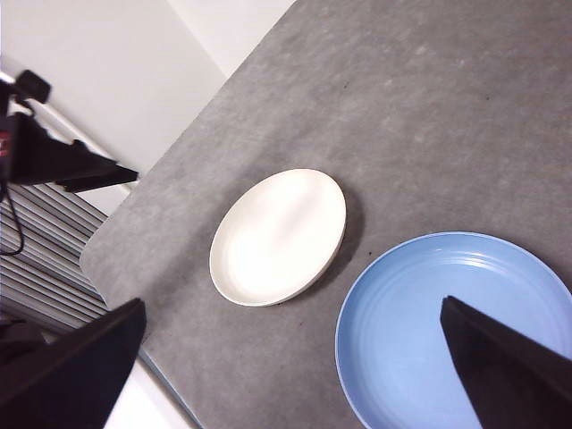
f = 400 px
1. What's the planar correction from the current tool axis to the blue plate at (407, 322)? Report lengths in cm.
10 cm right, 16 cm down
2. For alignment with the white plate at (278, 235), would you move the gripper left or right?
left
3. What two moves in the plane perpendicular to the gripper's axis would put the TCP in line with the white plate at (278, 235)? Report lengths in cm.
2 cm left, 15 cm down
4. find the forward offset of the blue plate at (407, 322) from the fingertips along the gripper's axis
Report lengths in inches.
8 in
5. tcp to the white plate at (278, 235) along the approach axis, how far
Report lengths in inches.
15 in
